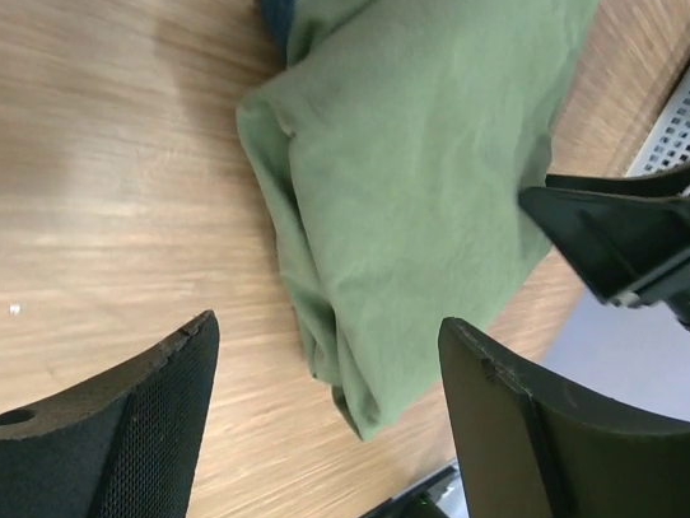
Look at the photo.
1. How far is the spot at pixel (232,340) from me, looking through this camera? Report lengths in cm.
It's 25.0 centimeters away.
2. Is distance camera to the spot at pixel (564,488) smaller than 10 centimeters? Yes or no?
Yes.
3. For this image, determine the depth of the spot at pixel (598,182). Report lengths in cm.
35.0 centimeters from the camera.
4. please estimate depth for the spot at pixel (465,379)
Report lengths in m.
The spot at pixel (465,379) sits about 0.121 meters away.
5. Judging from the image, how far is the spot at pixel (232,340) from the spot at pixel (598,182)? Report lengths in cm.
Roughly 27.2 centimeters.
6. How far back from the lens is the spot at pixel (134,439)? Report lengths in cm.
It's about 8.4 centimeters away.
